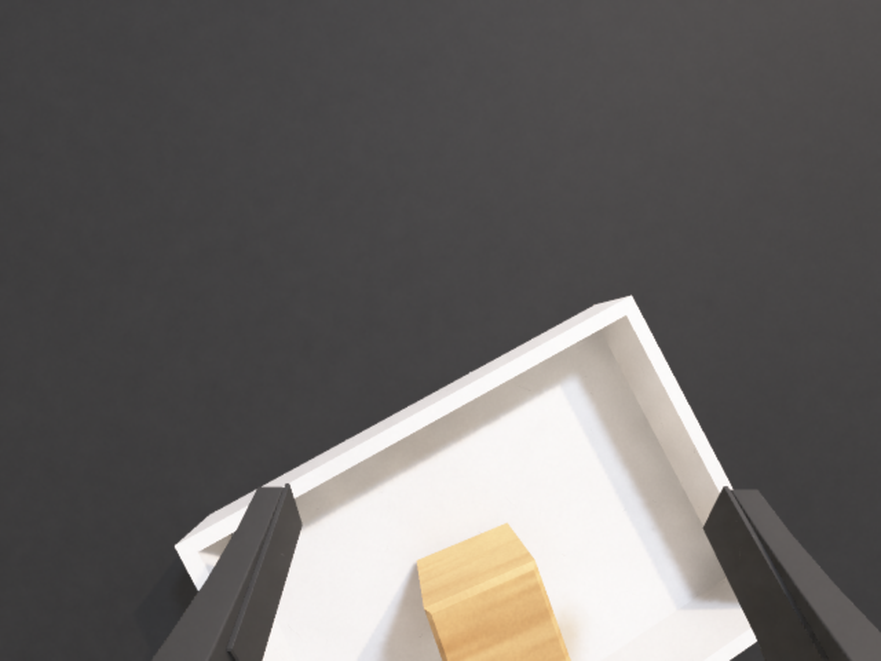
For the fingers to line up with the tray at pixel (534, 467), the hand should shift 15 millimetres right.
Of the spot at pixel (7, 508) and the block, the one with less distance to the fingertips is the block.
The spot at pixel (646, 76) lies to the gripper's right.
The spot at pixel (786, 47) sits 190 millimetres from the gripper's fingertips.
